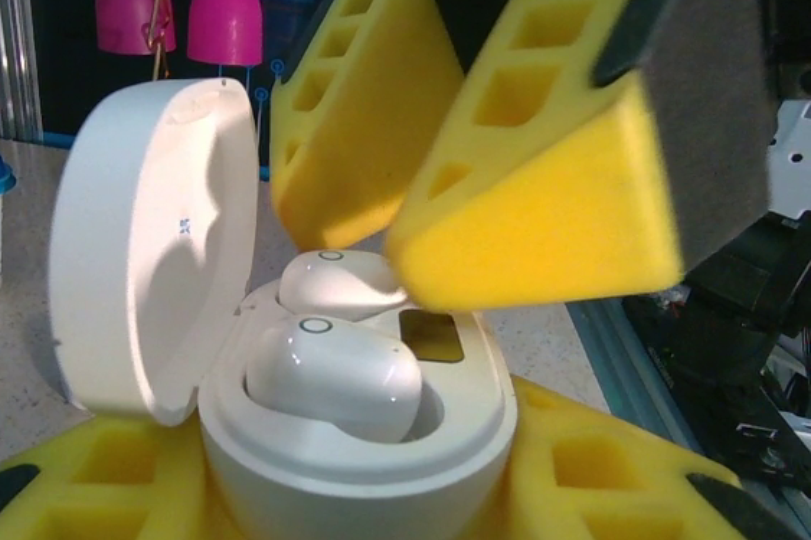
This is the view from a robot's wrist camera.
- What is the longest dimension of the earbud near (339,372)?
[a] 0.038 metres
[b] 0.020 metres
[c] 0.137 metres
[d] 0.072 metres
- [b] 0.020 metres
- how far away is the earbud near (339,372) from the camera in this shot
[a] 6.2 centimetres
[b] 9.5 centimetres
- [a] 6.2 centimetres
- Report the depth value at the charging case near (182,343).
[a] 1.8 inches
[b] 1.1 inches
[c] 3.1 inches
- [c] 3.1 inches
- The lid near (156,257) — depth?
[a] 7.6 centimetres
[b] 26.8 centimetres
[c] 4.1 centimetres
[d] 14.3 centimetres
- [a] 7.6 centimetres
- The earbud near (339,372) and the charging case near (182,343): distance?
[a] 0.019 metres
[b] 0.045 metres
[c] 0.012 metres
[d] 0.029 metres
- [d] 0.029 metres
